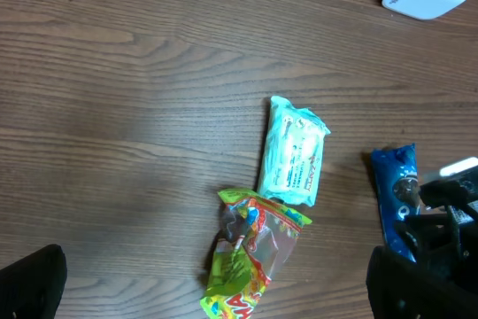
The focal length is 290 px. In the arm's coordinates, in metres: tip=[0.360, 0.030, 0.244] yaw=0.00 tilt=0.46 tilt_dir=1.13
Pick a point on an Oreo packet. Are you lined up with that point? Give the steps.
Oreo packet: at (393, 162)
Where the gripper would land: (168, 180)
Error right in the picture ≈ 0.283 m
Error up in the picture ≈ 0.022 m
Picture right, in the arm's axes = (cos(yaw), sin(yaw)) = (cos(0.00), sin(0.00)) = (1.000, 0.000)
Picture up, in the arm's axes = (-sin(yaw), cos(yaw)) = (0.000, 1.000)
Move = error right * picture right + error up * picture up = 0.283 * (1.000, 0.000) + 0.022 * (0.000, 1.000) = (0.283, 0.022) m
Goal = tip + move = (0.360, 0.030) + (0.283, 0.022) = (0.643, 0.052) m
Length of the move = sqrt(0.283^2 + 0.022^2) = 0.284 m
Lined up (within 0.02 m)? 0.284 >= 0.02, so no
